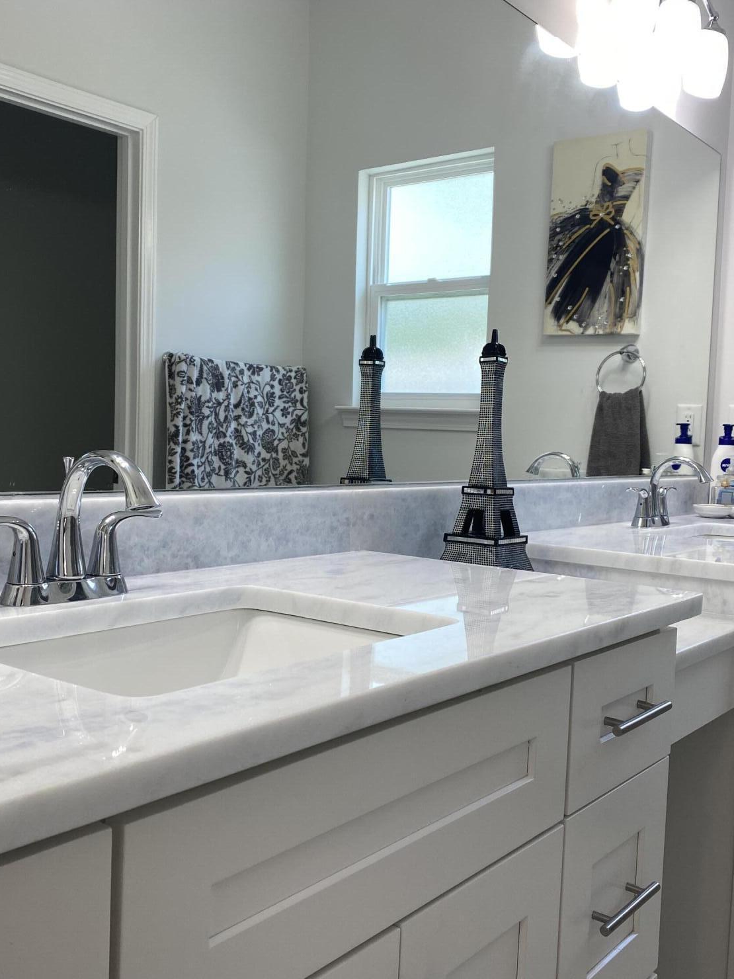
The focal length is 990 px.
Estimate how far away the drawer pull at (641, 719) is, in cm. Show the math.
Opposite edges: (610, 731), (670, 701)
Real size ~ 8.0 cm
Size in pixels = sqrt((670 - 610)**2 + (731 - 701)**2) = 67 px
Distance from the camera = focal length * real size / size in pixels = 990 * 8.0 / 67 = 118.2 cm
